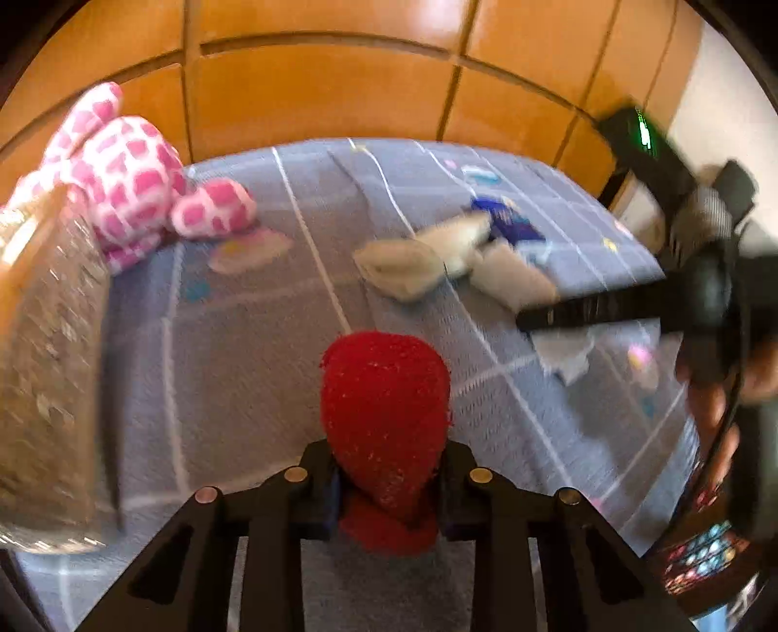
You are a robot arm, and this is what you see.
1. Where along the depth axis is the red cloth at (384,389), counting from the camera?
The red cloth at (384,389) sits 76 mm from the camera.
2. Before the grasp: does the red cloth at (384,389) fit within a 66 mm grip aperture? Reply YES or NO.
YES
